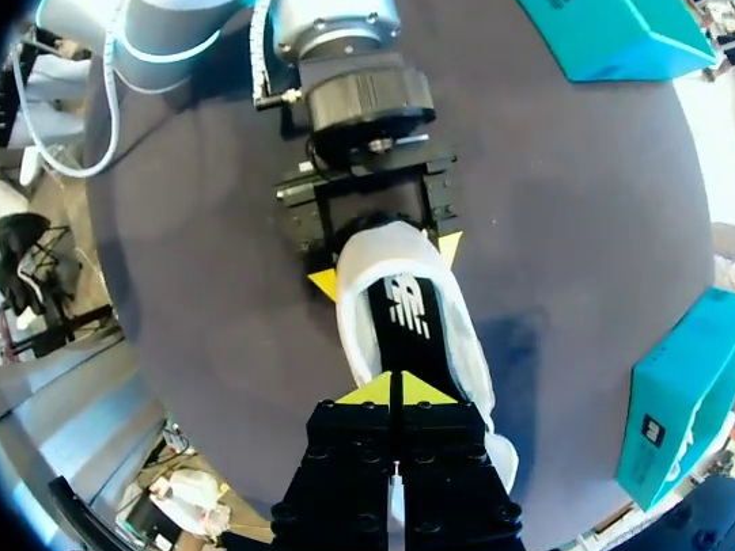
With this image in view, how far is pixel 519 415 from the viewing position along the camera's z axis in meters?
0.28

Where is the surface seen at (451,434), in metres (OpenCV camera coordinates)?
(0.024, 0.048, 0.073)

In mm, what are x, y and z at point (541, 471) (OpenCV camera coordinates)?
(258, 311, 304)

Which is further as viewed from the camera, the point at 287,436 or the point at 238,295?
the point at 287,436

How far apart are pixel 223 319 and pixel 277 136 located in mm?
190

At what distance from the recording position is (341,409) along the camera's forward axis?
88mm

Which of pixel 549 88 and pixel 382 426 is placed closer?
pixel 382 426

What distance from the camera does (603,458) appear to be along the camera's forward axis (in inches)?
11.98

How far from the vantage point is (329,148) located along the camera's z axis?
0.15 m

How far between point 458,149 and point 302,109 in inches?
6.01

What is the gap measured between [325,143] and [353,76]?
40mm

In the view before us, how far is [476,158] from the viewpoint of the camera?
0.777ft

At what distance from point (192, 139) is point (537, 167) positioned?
0.36 meters

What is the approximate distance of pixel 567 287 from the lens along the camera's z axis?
0.26 metres

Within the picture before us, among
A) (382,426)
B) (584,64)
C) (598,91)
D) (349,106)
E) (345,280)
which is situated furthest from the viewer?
(598,91)

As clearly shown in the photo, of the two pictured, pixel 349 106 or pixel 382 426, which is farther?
pixel 349 106

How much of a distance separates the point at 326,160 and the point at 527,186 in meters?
0.19

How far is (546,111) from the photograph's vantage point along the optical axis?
0.732 feet

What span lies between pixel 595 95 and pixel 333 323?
0.41 m

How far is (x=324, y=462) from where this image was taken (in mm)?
67

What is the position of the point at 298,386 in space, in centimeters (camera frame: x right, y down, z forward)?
(-7.5, 11.6, 28.0)

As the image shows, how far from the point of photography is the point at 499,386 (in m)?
0.28

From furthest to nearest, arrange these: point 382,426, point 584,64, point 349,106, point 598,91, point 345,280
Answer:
1. point 598,91
2. point 584,64
3. point 345,280
4. point 349,106
5. point 382,426
